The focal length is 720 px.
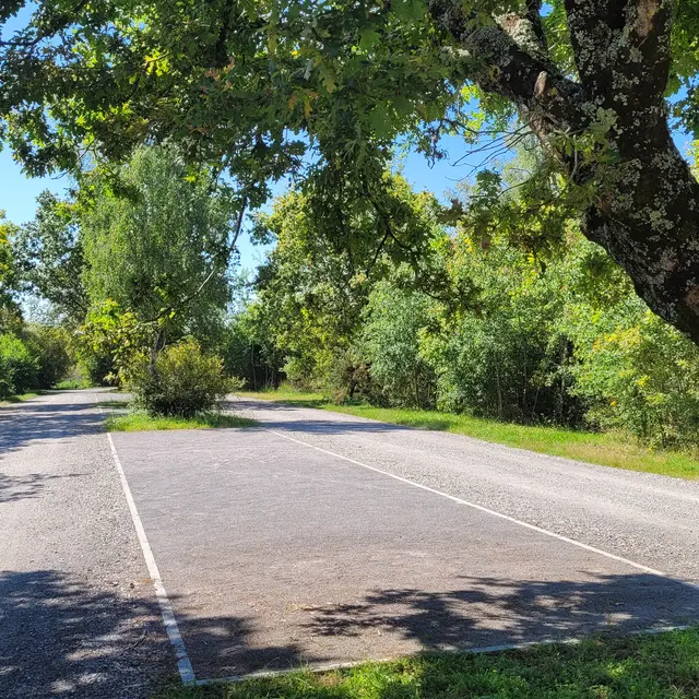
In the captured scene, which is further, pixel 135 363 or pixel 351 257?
pixel 135 363

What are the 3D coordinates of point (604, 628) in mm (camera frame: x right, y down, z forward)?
(1895, 2073, 5371)

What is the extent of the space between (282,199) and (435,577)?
16795mm

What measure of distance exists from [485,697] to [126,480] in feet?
31.1

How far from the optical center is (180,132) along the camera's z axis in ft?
14.7

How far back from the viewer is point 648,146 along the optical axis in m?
3.50

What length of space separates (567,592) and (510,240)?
3266mm

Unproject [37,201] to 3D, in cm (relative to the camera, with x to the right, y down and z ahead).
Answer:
(-1776, -843, 4119)

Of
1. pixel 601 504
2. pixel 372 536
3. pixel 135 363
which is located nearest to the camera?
pixel 372 536

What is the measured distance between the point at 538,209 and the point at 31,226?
157 feet

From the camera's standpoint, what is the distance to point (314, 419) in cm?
2680

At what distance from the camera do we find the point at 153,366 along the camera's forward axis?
2131 centimetres

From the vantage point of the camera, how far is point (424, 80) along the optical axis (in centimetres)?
317

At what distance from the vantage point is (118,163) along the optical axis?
7.51 metres

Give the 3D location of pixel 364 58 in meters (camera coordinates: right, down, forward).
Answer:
(0.07, -1.31, 3.26)

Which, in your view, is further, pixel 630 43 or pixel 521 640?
pixel 521 640

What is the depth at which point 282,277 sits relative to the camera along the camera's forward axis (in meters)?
15.4

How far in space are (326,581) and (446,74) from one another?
4.69 meters

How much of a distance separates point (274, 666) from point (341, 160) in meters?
3.39

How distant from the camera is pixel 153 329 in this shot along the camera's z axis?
6453 millimetres

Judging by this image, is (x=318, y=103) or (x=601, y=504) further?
(x=601, y=504)

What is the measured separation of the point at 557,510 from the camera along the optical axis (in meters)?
9.95

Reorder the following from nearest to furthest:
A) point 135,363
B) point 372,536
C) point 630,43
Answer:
1. point 630,43
2. point 372,536
3. point 135,363
